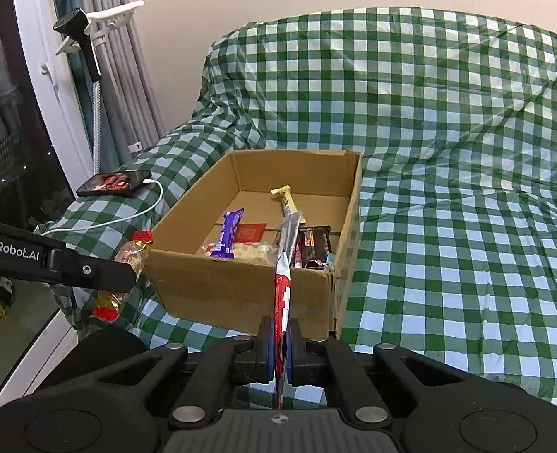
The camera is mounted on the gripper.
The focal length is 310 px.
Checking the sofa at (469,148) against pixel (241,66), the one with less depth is the sofa at (469,148).
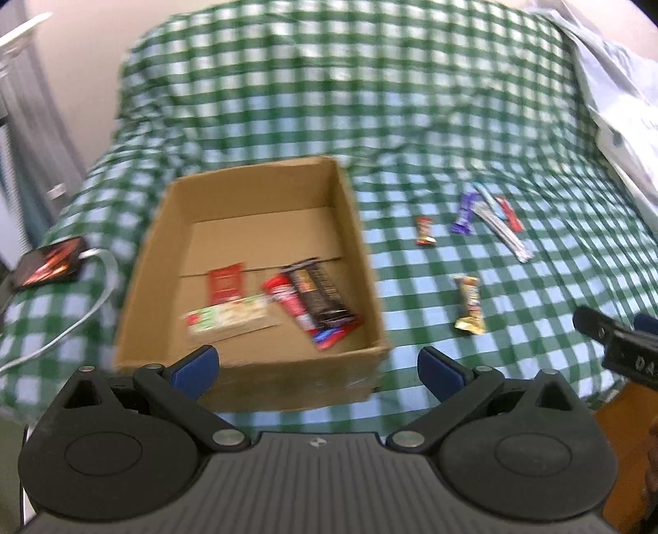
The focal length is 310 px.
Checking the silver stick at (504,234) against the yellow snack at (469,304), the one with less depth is the yellow snack.
